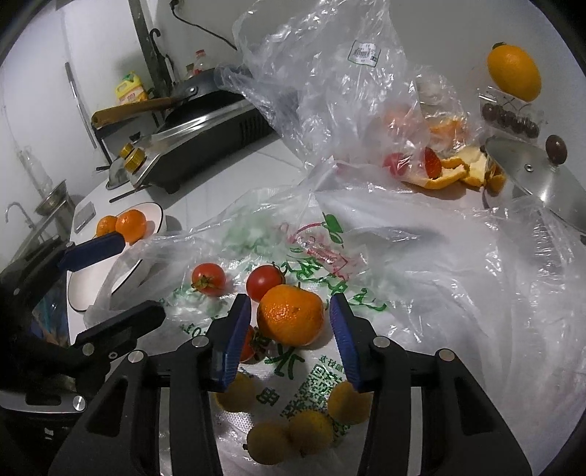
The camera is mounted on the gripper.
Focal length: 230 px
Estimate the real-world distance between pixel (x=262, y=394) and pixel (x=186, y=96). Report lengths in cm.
roughly 53.5 cm
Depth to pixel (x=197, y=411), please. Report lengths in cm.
The depth is 4.6 cm.
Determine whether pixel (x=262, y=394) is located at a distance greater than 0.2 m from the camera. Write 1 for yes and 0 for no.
0
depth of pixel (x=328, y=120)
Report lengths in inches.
Maybe 8.4 in.
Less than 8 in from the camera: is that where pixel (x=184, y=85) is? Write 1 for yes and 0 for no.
0
